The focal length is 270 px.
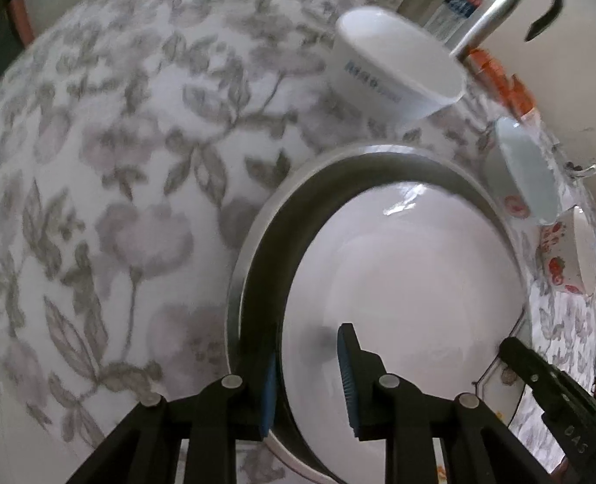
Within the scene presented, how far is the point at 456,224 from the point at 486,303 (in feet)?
0.21

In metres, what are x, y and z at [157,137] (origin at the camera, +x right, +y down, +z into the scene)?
(-0.099, -0.075, 0.159)

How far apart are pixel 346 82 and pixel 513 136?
19.3 cm

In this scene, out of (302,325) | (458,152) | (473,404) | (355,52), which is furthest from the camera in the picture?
(458,152)

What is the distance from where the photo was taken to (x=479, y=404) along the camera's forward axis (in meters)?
0.06

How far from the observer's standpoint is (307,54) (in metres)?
0.21

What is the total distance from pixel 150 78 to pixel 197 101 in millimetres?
59

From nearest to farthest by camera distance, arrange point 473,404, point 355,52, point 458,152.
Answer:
point 473,404 < point 355,52 < point 458,152

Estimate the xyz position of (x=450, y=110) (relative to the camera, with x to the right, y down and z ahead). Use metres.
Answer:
(0.166, -0.150, 0.236)

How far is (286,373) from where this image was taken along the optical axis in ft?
0.35

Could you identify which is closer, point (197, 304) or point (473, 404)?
point (473, 404)

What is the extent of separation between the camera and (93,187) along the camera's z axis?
0.14m

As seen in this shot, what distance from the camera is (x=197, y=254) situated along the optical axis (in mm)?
149

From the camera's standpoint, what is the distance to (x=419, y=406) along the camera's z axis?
59 mm

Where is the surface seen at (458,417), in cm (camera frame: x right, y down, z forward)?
(4.5, 4.9, 5.3)

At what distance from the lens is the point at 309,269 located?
0.417 feet

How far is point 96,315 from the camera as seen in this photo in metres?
0.13

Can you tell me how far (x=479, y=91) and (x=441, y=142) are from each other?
0.580 ft

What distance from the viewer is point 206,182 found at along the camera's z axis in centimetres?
16.0

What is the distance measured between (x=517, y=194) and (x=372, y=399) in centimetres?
20.4

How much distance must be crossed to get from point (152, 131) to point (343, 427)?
0.22 m

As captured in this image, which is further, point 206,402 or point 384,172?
point 384,172

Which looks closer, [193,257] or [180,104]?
[193,257]
